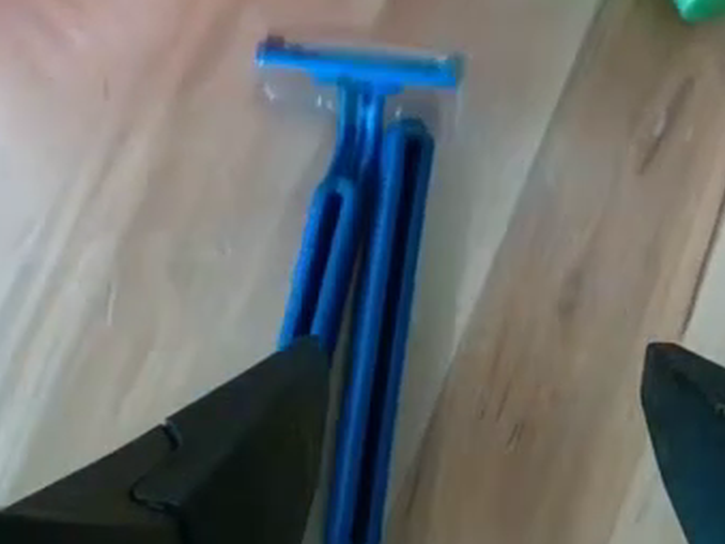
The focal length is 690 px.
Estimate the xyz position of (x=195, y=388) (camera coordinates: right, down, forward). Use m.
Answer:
(-0.032, 0.023, 0.140)

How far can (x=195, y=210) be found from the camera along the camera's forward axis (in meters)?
0.145

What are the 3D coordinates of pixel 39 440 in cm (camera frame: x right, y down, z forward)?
(-6.2, 3.2, 13.9)

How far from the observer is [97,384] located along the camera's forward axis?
140 millimetres

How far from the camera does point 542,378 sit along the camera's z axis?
0.139 metres

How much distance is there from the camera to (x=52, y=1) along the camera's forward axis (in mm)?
151

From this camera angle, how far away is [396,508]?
0.137m

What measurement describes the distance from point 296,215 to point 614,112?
0.236 feet

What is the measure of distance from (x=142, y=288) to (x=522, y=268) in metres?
0.077

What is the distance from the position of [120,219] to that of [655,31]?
0.399 feet

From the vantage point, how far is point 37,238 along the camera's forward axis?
144 millimetres

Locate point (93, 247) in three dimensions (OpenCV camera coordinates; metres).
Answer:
(-0.054, -0.005, 0.144)

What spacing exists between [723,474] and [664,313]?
0.214 feet

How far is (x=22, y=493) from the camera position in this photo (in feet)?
0.452

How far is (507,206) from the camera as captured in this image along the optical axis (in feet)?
0.471

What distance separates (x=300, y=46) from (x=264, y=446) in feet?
0.315

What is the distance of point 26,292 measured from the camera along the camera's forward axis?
143mm
